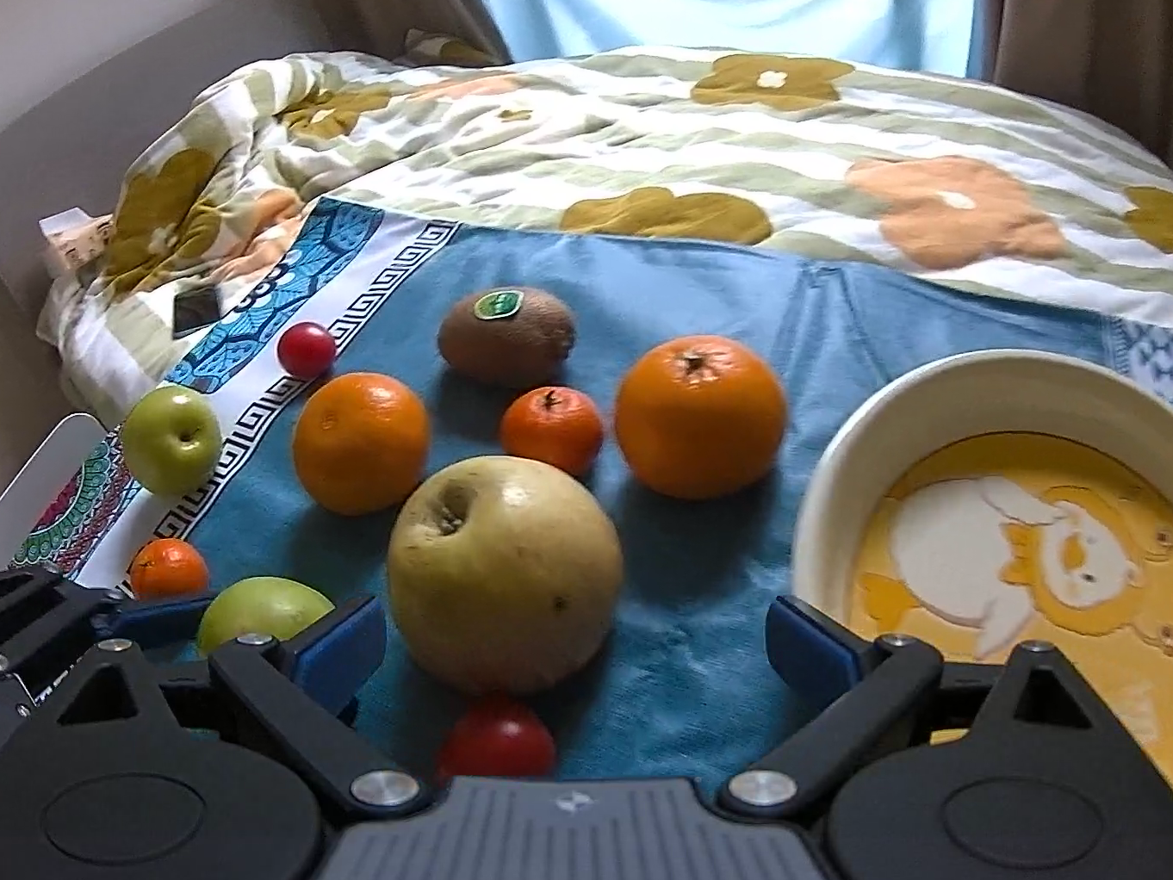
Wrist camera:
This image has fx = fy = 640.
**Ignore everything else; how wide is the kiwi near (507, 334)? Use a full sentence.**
A gripper closing on the kiwi near (507, 334) needs an opening of about 4.5 centimeters.

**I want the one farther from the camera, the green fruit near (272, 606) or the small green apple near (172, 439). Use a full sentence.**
Of the green fruit near (272, 606) and the small green apple near (172, 439), the one farther from the camera is the small green apple.

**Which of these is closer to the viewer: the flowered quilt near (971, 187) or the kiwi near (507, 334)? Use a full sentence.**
Of the kiwi near (507, 334) and the flowered quilt near (971, 187), the one nearer the lens is the kiwi.

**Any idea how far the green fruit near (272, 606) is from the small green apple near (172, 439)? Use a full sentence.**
The distance of the green fruit near (272, 606) from the small green apple near (172, 439) is about 13.3 centimeters.

